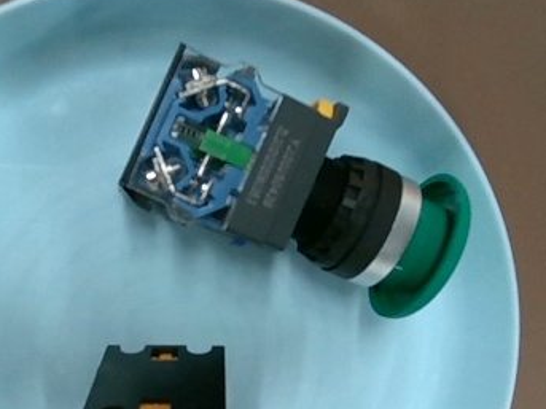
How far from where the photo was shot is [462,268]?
0.175 metres

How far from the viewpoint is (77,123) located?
0.151 meters

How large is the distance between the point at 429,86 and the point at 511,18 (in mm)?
32

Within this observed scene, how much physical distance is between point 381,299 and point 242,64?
0.068 m

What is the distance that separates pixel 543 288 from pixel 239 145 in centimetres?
11.6

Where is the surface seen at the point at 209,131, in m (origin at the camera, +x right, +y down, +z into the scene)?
(-0.014, -0.016, 0.135)

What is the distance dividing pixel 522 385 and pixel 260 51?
5.18 inches

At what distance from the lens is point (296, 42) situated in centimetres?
15.6

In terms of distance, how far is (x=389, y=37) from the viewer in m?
0.179

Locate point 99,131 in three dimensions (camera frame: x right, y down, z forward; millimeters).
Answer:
(-44, -18, 153)

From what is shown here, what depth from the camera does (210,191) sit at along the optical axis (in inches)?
5.30

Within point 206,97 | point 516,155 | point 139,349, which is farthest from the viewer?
point 516,155

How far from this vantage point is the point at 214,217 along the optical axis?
0.137 metres

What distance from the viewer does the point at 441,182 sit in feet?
0.520

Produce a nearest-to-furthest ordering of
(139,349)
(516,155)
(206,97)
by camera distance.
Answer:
(206,97) < (139,349) < (516,155)

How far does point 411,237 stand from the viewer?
14.8cm

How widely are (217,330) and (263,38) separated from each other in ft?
0.249

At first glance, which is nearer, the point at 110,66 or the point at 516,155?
the point at 110,66

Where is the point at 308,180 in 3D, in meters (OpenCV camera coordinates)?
(0.007, -0.005, 0.140)

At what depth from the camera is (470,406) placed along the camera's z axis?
177mm

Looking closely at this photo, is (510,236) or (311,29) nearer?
(311,29)

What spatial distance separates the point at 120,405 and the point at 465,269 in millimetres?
102

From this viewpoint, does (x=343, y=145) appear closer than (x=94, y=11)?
No
